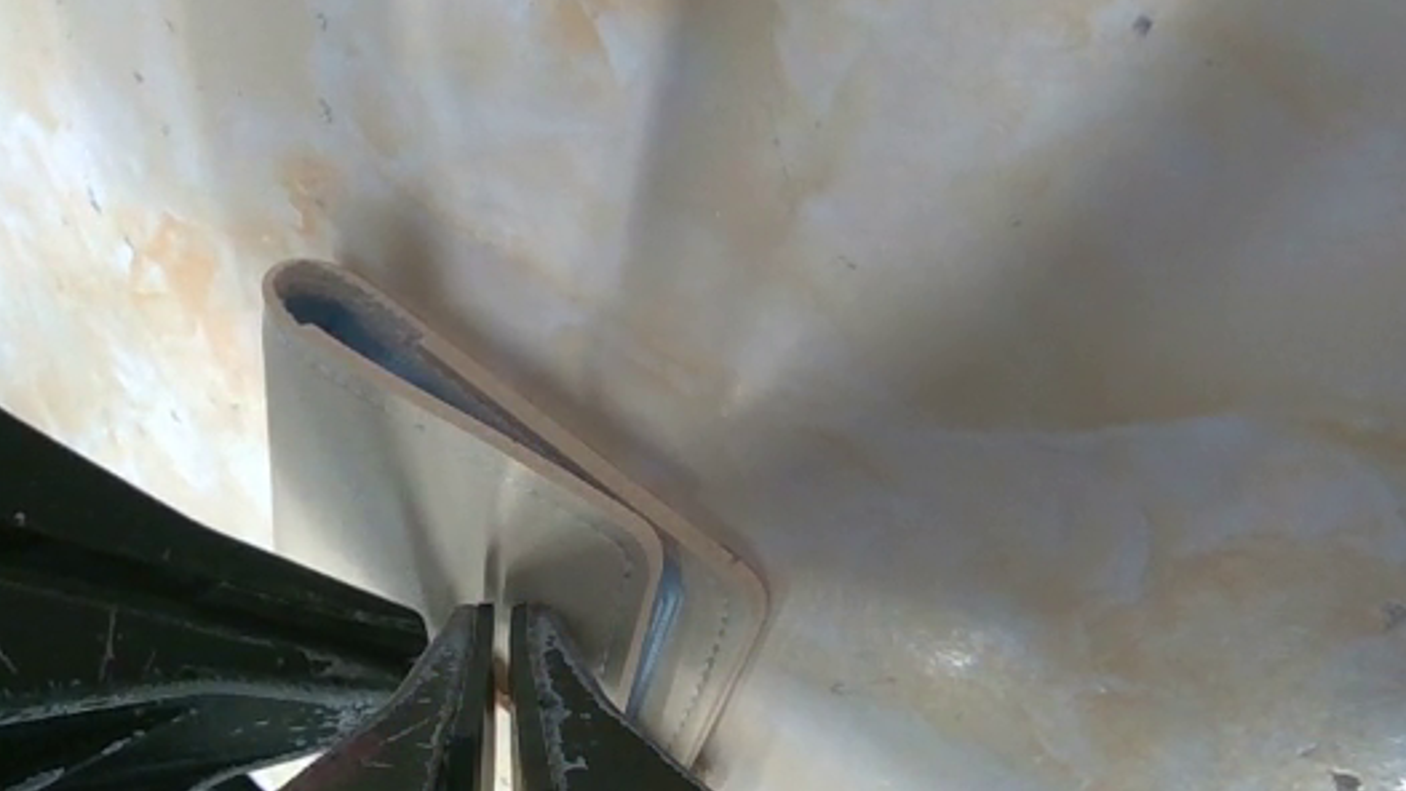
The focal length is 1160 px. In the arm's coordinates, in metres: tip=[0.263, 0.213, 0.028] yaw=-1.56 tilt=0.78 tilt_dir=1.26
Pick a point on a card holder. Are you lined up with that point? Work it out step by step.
Card holder: at (391, 460)
Going straight down, the gripper lands at: (590, 563)
Gap right in the picture ≈ -0.023 m
Gap up in the picture ≈ 0.013 m
Picture right, in the arm's axes = (cos(yaw), sin(yaw)) = (cos(-1.56), sin(-1.56)) = (0.011, -1.000)
Picture up, in the arm's axes = (-sin(yaw), cos(yaw)) = (1.000, 0.011)
Move = gap right * picture right + gap up * picture up = -0.023 * (0.011, -1.000) + 0.013 * (1.000, 0.011) = (0.013, 0.023) m
New position = tip + move = (0.263, 0.213) + (0.013, 0.023) = (0.276, 0.236) m
Distance to move = sqrt(0.013^2 + 0.023^2) = 0.026 m
Lined up (within 0.02 m)? 0.026 >= 0.02, so no
